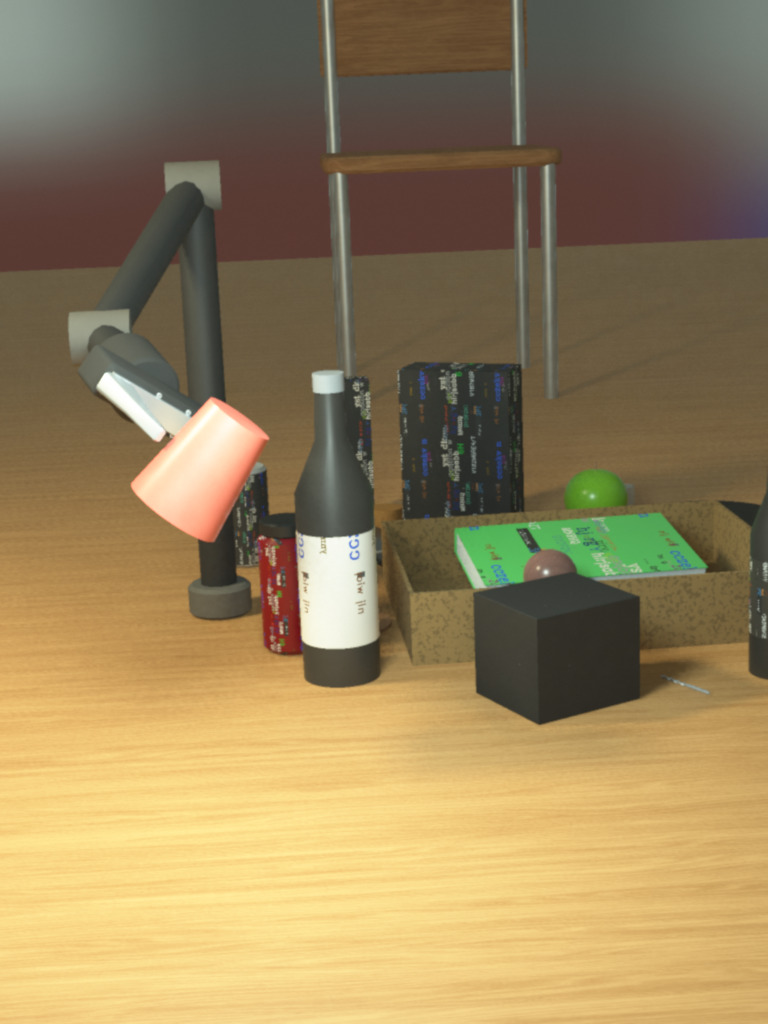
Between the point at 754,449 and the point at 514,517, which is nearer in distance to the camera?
the point at 514,517

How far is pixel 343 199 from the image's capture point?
2.962 m

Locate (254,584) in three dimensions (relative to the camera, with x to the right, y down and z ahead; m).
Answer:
(-0.154, 0.086, 1.933)

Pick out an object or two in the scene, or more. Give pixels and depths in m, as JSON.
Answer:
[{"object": "jar", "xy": [280, 584], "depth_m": 1.651}, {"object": "box", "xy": [557, 646], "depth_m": 1.451}]

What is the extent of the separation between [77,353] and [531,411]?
148.5 centimetres

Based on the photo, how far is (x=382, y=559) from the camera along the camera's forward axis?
198.8cm

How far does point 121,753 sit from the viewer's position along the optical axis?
143.3 centimetres

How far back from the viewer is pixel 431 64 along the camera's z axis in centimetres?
329.4

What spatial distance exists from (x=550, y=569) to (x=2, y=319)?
10.985ft

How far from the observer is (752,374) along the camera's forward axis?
10.654 feet

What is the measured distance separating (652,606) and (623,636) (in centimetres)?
16.0

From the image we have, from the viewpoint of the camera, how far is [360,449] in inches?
85.38

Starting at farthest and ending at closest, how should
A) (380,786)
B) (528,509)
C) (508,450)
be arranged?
(528,509), (508,450), (380,786)

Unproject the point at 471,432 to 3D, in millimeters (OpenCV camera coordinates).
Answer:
(110, -100, 2046)

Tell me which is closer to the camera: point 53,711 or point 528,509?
point 53,711

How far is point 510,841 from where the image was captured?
1231mm

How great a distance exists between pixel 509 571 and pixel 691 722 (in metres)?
0.334

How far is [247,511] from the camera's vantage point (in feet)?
6.510
